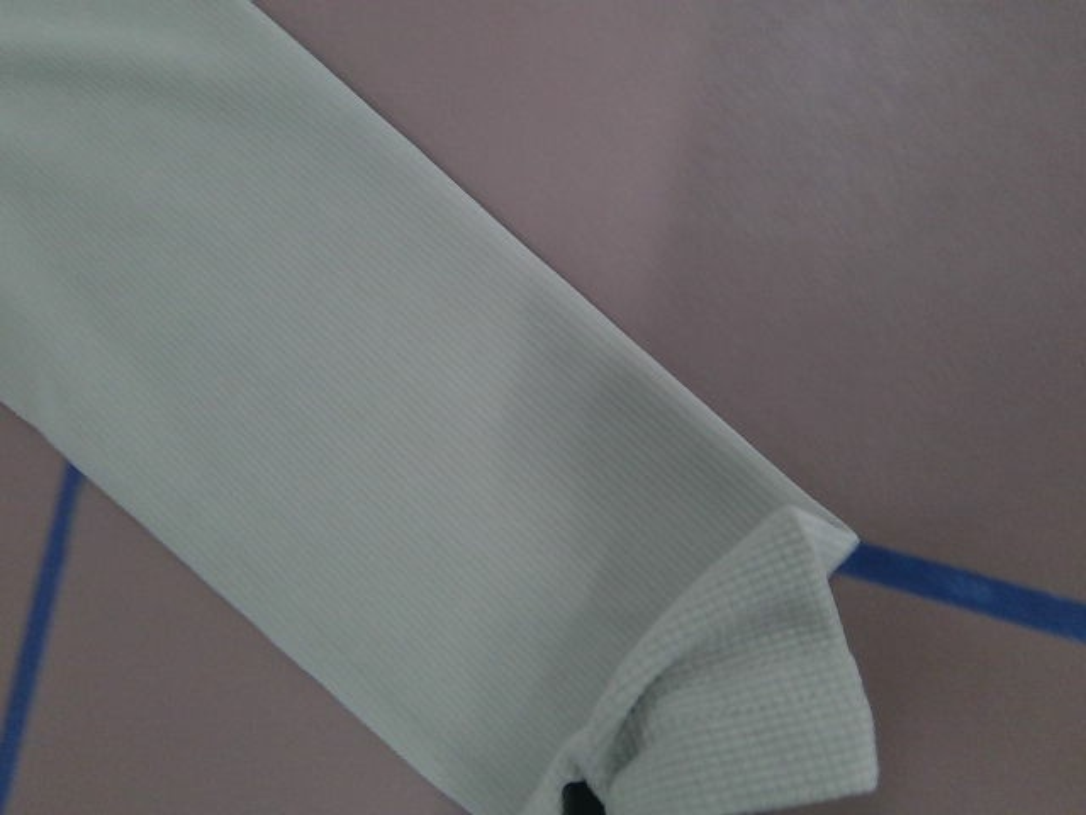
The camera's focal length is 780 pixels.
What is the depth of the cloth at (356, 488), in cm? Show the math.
Physical span ≈ 15.8 cm
Endpoints: (246, 614), (549, 269)
Apparent span = √((549 - 246)² + (614 - 269)²) = 459 px
Distance = focal length · physical span / apparent span = 780 · 15.8 / 459 = 26.8 cm
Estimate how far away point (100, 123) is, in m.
0.301
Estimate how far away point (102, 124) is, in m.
0.301
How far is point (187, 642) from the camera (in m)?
0.279
